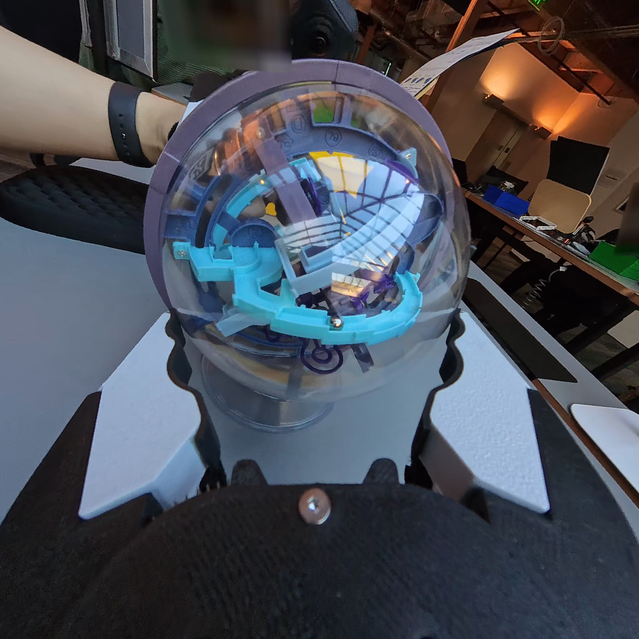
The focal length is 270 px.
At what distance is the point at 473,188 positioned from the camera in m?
2.379

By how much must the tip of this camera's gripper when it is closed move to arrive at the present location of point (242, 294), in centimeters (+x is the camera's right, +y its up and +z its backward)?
(-2.7, -0.4, 5.3)

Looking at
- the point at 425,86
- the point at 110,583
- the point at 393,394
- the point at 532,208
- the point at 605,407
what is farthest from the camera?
the point at 532,208

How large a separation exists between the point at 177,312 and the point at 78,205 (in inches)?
9.16

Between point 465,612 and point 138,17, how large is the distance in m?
0.786

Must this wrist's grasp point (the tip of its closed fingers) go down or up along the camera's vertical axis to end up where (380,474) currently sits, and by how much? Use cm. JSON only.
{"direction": "down", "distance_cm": 4.7}

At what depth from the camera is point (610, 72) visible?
4.564 m

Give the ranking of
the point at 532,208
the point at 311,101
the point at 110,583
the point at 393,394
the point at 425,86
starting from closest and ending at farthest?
the point at 110,583 → the point at 311,101 → the point at 393,394 → the point at 425,86 → the point at 532,208

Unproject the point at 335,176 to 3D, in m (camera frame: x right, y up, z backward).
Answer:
(0.006, 0.054, -0.101)

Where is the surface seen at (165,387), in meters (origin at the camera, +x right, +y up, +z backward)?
(-0.046, -0.020, -0.080)

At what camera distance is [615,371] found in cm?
145.1

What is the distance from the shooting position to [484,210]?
2.053 metres

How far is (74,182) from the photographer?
0.274m

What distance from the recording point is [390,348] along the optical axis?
0.116 m

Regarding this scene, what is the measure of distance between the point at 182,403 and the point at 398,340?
0.084 meters

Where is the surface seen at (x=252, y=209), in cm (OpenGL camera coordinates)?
(-2.6, 4.3, -10.3)

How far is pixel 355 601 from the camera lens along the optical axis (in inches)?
1.56

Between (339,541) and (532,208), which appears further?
(532,208)

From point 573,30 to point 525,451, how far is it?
7.191m

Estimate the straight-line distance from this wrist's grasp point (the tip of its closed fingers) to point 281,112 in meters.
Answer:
0.084

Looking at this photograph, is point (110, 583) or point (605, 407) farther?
point (605, 407)

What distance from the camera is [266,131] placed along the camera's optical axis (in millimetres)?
100

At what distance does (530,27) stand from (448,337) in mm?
7693

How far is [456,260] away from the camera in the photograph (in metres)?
0.115

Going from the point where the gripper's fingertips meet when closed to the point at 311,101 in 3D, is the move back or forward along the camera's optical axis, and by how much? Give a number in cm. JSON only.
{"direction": "back", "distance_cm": 5.4}

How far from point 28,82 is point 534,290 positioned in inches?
78.39

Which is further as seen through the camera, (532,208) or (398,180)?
(532,208)
